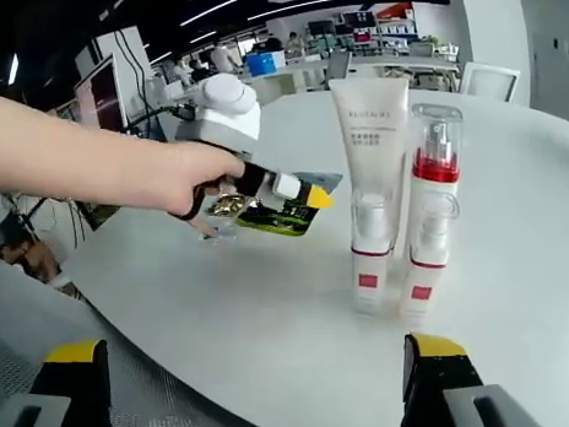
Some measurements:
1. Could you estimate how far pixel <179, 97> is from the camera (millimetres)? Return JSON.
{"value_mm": 3168}
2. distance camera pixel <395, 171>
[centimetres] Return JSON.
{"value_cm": 19.0}
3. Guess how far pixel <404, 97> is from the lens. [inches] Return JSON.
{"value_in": 6.3}
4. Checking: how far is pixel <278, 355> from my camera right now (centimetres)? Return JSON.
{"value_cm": 20.3}
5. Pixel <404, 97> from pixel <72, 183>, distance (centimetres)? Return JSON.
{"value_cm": 25.6}
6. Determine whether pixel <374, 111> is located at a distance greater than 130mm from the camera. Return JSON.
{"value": true}
